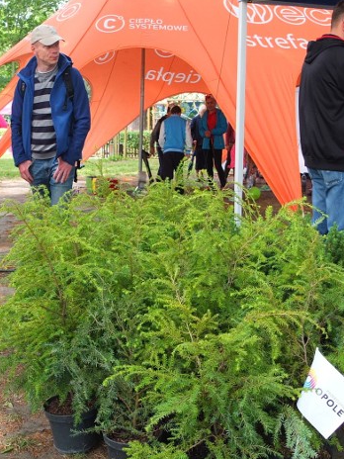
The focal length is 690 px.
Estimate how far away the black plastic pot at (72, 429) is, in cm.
297.3
